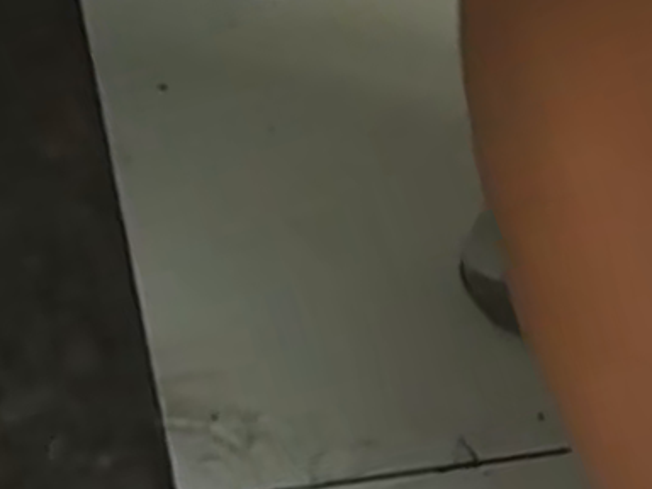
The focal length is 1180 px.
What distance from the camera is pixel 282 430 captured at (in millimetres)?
531

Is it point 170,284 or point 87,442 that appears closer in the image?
point 87,442

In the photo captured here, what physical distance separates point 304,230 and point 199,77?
0.158 metres

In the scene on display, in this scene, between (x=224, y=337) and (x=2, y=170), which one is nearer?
(x=224, y=337)

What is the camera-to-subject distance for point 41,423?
53.9 cm

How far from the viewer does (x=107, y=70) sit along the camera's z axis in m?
0.740

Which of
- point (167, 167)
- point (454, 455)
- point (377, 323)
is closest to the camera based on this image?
point (454, 455)

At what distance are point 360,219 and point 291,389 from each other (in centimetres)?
12.7

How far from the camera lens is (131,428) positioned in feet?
1.772

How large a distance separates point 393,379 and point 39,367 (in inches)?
6.61

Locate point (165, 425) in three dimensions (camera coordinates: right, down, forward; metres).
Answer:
(-0.072, 0.081, 0.530)

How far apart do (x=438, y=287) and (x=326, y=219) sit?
80 mm

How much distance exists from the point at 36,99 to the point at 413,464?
1.203ft

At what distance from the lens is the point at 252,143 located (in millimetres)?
704

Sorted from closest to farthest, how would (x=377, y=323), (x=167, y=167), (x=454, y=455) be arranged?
1. (x=454, y=455)
2. (x=377, y=323)
3. (x=167, y=167)

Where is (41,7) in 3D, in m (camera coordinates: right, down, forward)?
(-0.199, -0.166, 0.818)

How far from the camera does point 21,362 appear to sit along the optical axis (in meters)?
0.566

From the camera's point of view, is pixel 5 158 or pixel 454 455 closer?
pixel 454 455

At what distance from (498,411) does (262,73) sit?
0.294 meters

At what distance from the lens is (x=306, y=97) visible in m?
0.727

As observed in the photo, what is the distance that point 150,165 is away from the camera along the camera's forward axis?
681 millimetres

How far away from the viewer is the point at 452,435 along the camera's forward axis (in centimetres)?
53.5

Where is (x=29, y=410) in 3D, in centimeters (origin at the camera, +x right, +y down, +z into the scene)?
(-13.8, 7.8, 54.5)
